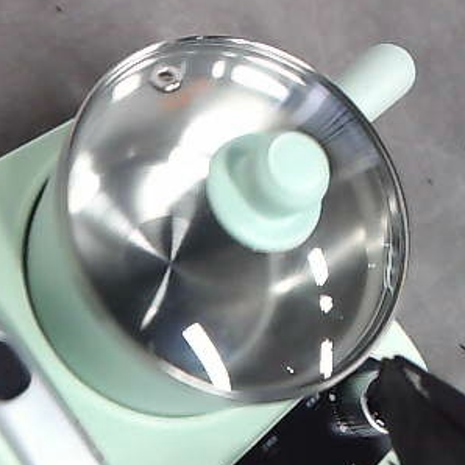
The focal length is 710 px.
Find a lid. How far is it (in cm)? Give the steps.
Position in the image: (230, 194)
Edge pixels: (95, 89), (373, 339)
Size in pixels = √((373 - 95)² + (339 - 89)²) = 374 px
Physical size ≈ 15.4 cm
Depth = focal length · physical size / size in pixels = 710 · 15.4 / 374 = 29.2 cm
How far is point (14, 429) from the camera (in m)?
0.253
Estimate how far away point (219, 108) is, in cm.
30.3
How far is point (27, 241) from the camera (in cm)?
34.7
